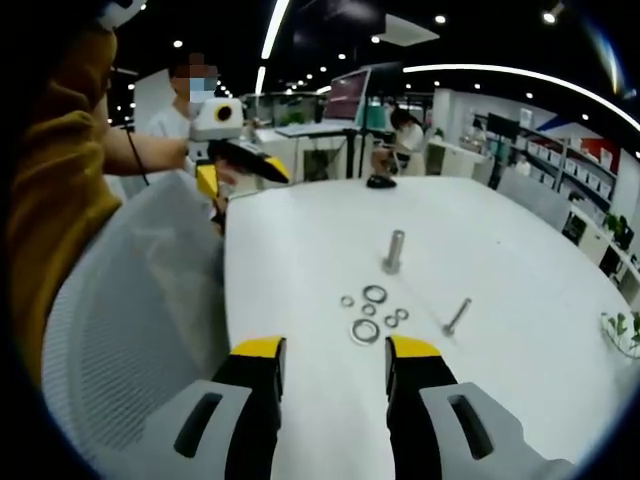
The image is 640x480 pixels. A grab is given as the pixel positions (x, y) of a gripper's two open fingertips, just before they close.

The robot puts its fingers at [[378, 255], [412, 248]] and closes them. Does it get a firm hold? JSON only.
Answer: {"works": true}

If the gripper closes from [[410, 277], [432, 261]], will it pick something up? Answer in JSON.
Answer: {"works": false, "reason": "misses"}

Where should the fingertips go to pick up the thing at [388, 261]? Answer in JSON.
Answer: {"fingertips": [[382, 248], [407, 254]]}

